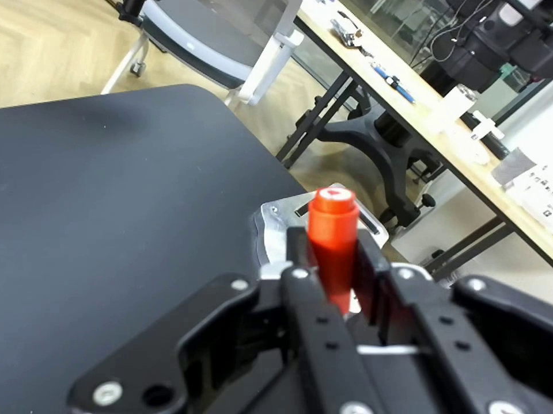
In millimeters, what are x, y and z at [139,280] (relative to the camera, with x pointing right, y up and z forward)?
(-138, -75, 420)

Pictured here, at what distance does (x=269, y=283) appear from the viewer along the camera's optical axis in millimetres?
131

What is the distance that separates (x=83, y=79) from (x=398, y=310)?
195.2cm

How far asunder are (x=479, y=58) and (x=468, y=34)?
127mm

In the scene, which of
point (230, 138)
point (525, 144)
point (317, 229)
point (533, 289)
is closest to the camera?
point (317, 229)

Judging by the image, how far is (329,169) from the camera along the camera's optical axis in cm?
251.9

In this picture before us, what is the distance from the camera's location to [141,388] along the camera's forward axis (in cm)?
8.1

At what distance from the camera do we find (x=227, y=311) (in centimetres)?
10.7

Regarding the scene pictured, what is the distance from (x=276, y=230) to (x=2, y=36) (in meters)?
1.701

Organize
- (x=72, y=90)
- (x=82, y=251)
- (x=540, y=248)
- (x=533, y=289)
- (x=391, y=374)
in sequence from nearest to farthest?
1. (x=391, y=374)
2. (x=82, y=251)
3. (x=540, y=248)
4. (x=72, y=90)
5. (x=533, y=289)

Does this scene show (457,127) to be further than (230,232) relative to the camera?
Yes

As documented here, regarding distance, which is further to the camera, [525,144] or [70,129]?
[525,144]

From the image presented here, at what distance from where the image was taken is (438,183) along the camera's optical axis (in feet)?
8.779

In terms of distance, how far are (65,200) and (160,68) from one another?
1.957 metres

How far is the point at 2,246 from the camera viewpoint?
362 millimetres

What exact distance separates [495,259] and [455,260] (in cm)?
25.9

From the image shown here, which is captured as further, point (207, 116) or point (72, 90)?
point (72, 90)

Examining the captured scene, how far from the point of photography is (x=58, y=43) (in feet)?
5.971

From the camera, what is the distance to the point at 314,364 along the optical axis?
0.081m

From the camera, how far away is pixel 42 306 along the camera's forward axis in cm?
35.0

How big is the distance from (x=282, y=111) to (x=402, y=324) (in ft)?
8.733

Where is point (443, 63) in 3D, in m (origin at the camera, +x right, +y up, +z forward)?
(0.832, 0.718, 2.161)

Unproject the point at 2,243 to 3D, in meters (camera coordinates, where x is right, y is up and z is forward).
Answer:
(-0.244, -0.033, 0.363)
